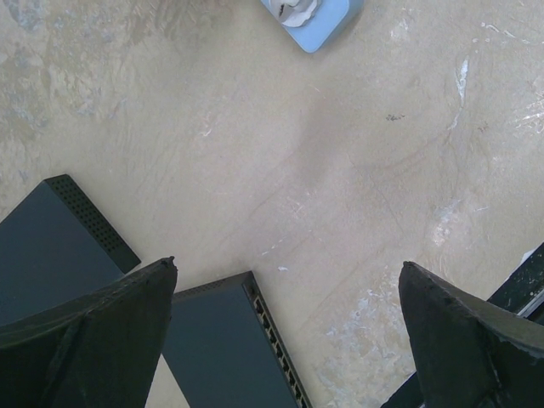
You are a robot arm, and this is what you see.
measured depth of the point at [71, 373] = 8.4 cm
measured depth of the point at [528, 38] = 21.5 cm
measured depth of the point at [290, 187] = 28.3 cm
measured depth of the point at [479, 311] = 8.8 cm
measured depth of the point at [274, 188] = 28.7 cm
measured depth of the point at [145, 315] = 12.1 cm
